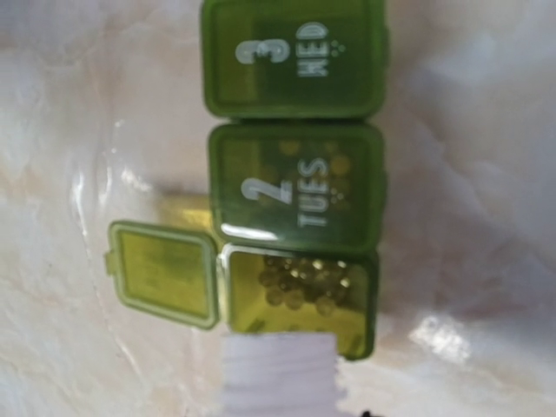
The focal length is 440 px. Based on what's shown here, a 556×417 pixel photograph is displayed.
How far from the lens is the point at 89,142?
0.483 ft

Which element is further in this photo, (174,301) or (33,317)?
(33,317)

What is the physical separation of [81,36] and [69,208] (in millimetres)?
64

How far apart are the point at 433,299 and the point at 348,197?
46 millimetres

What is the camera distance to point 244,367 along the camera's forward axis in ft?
0.28

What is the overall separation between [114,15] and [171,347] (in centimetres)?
11.7

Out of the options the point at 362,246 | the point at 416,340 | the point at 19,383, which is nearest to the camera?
the point at 362,246

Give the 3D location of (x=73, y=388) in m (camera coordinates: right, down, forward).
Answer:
(-0.097, 0.087, 0.194)

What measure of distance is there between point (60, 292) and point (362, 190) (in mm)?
144

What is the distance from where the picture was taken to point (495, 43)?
93 millimetres

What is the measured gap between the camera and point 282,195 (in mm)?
97

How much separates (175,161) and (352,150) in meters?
0.07

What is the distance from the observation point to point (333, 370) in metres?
0.08

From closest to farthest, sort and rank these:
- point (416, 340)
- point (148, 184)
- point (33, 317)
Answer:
point (416, 340) → point (148, 184) → point (33, 317)

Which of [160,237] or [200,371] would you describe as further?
[200,371]

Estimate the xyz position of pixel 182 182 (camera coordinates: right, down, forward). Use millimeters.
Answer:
(-28, -8, 136)

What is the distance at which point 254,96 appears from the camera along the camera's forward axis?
9.4cm

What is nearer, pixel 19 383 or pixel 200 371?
pixel 200 371

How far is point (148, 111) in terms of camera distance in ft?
0.44

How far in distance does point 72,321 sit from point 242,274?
0.11m

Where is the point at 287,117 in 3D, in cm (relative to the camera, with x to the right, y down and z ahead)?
(0.3, -1.9, 9.3)

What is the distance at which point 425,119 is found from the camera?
0.343 feet

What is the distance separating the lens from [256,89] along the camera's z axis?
9.3 cm
